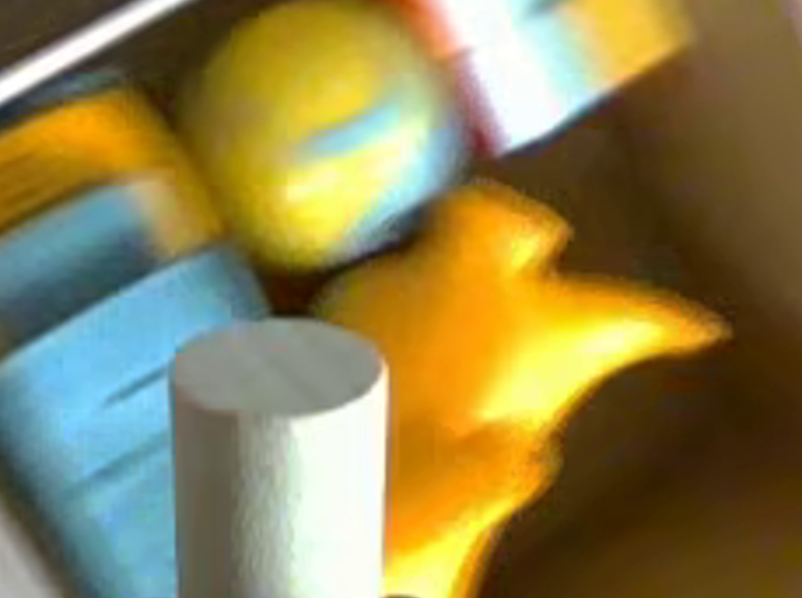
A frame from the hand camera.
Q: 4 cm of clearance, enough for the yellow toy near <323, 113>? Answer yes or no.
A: no
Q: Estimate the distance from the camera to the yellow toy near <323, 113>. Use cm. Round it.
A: 23
